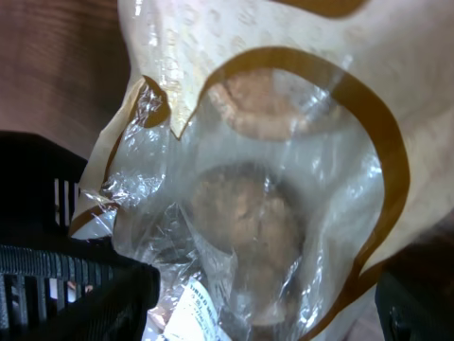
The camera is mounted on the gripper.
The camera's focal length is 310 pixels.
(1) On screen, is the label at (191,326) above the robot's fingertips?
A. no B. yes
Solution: A
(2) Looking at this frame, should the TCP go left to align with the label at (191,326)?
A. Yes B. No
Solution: A
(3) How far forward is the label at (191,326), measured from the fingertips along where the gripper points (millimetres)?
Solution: 11 millimetres
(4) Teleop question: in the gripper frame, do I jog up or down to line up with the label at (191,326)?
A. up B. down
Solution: B
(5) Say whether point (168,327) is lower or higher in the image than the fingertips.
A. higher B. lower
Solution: B
